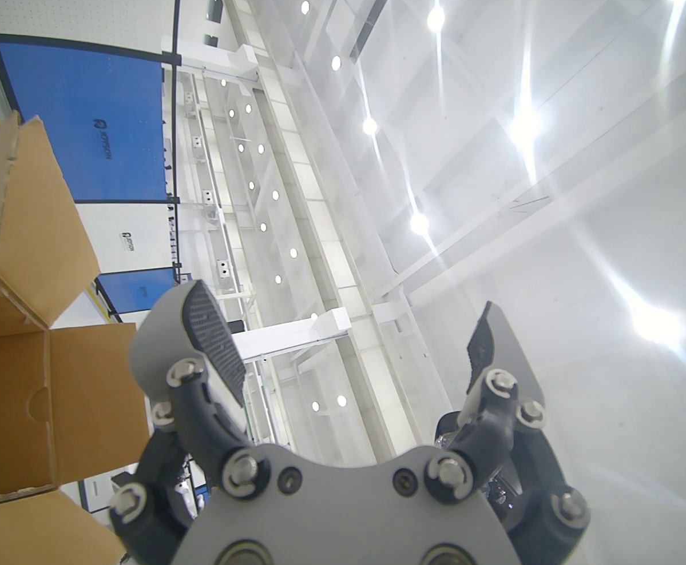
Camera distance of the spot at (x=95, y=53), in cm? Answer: 161.4 cm
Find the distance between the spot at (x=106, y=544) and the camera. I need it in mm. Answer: 297 mm
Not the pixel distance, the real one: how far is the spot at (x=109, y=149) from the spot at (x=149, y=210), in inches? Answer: 29.5 in
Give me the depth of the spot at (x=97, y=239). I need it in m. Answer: 2.927 m
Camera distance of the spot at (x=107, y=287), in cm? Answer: 370.8 cm
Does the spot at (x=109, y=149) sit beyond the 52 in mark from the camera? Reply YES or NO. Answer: YES
